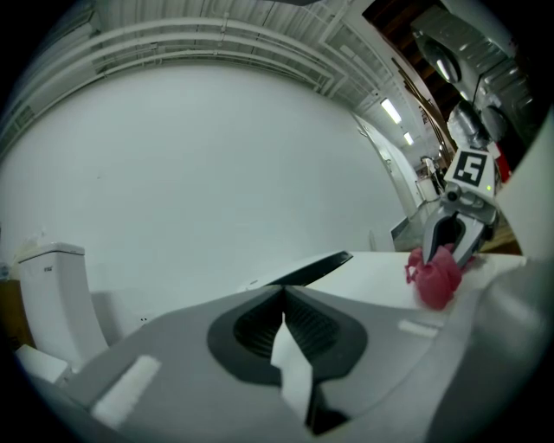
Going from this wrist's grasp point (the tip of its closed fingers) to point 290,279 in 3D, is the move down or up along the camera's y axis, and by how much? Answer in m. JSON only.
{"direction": "down", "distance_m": 0.074}

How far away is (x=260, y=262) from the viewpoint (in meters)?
0.472

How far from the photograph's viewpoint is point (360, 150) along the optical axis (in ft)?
4.117

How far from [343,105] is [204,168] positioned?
2.769 m

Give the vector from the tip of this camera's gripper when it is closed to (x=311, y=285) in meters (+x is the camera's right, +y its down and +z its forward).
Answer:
(0.056, 0.078, 0.134)

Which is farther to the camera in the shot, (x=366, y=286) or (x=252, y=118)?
(x=252, y=118)

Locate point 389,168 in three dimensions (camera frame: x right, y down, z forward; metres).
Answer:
(1.752, -0.836, 1.628)

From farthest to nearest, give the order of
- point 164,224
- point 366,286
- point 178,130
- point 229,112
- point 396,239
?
point 396,239, point 229,112, point 178,130, point 164,224, point 366,286

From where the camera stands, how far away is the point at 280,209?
578 mm

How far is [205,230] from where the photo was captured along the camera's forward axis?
1.400 feet

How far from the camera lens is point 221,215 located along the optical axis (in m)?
0.464

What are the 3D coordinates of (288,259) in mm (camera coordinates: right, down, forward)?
(38, 157, 522)

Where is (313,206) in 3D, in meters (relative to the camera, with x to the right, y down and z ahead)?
(0.180, -0.076, 0.669)

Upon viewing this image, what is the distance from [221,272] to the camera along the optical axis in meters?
0.409

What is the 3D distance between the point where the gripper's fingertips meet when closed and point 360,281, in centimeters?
18.1

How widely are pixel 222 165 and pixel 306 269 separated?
1.745ft

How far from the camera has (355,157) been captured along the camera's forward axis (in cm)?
111.3

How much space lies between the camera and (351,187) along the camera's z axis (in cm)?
89.6

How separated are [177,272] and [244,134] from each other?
0.726 meters

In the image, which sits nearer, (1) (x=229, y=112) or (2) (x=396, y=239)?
(1) (x=229, y=112)

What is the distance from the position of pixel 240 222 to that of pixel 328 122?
1.437m

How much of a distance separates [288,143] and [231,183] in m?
0.488

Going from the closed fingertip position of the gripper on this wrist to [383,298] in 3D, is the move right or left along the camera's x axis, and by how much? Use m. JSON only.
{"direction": "right", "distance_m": 0.140}

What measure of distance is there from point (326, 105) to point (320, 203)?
1730mm

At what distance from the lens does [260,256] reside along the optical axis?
1.576ft

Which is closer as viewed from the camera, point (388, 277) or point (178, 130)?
point (388, 277)

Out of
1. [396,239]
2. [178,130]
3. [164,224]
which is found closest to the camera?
[164,224]
